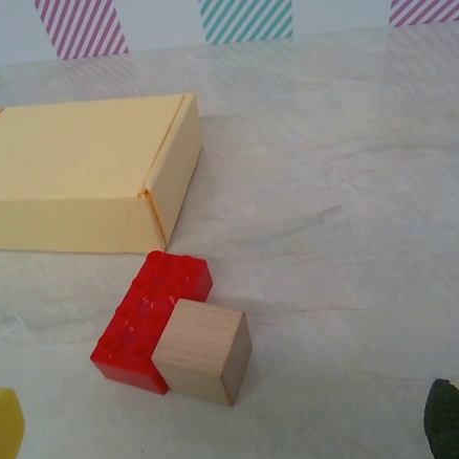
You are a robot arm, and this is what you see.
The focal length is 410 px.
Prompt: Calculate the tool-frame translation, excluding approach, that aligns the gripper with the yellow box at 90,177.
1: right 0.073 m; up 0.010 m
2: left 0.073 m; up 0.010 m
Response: 2

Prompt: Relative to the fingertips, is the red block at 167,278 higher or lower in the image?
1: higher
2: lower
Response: 1

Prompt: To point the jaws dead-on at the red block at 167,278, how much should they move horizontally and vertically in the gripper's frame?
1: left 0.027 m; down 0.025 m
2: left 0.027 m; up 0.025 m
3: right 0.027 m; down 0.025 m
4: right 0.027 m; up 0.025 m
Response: 1

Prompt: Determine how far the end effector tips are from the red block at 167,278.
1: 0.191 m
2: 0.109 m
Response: 2

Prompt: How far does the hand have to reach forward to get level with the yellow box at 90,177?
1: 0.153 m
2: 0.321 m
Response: 1

